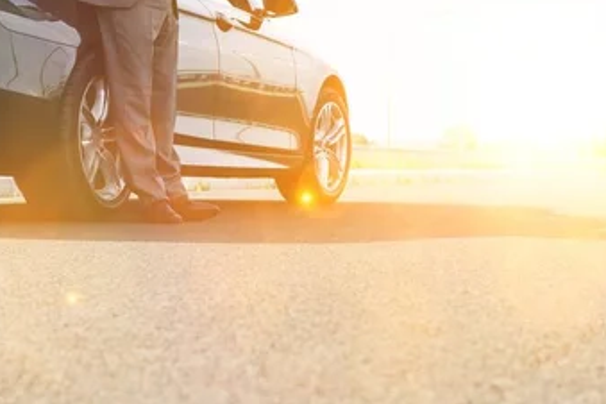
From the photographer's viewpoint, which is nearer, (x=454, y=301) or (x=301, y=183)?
(x=454, y=301)

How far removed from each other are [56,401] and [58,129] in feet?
13.3

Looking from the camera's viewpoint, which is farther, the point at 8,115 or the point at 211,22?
the point at 211,22

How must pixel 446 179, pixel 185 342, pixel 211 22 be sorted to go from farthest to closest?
1. pixel 446 179
2. pixel 211 22
3. pixel 185 342

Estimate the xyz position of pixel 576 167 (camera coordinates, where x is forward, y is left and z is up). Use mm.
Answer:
(61860, -12869, 1647)

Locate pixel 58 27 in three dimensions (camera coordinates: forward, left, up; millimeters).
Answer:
(6696, 1214, 865)

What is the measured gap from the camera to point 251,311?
13.1ft

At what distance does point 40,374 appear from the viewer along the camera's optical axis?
9.91 feet

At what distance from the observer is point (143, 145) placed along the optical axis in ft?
23.1

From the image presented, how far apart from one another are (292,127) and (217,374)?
20.0 feet

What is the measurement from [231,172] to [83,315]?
4541 millimetres

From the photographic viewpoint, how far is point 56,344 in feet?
11.2

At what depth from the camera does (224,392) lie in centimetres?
281

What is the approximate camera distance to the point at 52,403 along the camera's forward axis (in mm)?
2733

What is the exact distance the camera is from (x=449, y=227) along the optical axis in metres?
7.83

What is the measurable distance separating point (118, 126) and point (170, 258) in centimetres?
165

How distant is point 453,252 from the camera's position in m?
6.06

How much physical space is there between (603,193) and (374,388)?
1303 centimetres

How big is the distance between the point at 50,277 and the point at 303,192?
16.3ft

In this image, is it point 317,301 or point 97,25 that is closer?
point 317,301

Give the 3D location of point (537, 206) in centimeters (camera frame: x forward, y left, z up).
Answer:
(1112, -198, -4)

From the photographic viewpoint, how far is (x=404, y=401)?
2710 millimetres

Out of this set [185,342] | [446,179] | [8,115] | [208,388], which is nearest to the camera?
[208,388]
